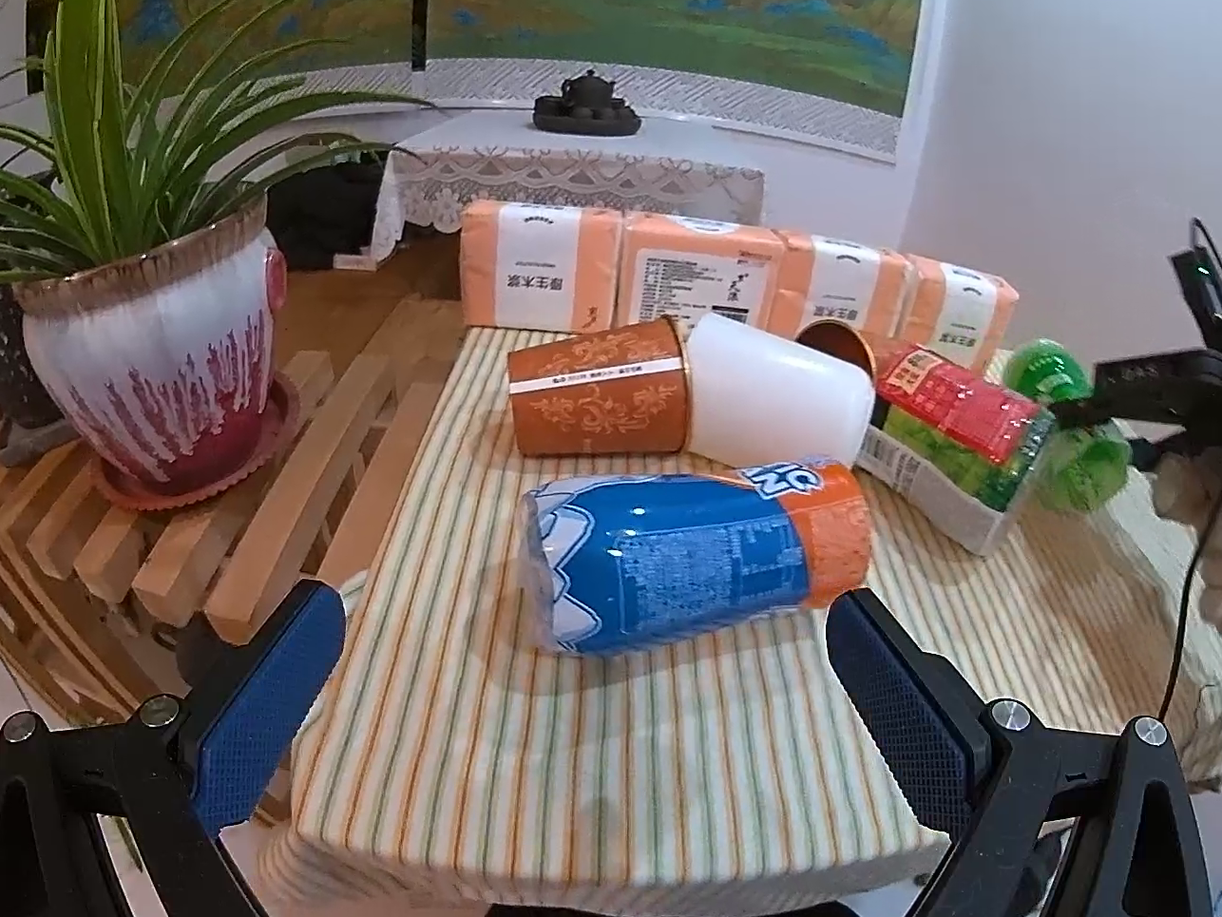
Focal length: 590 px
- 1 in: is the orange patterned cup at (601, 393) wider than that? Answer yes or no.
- Yes
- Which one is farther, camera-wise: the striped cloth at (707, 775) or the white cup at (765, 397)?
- The white cup
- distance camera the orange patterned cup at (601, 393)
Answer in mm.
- 280 mm
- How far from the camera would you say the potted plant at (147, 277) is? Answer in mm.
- 198 mm
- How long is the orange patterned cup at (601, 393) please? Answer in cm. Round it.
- 8 cm
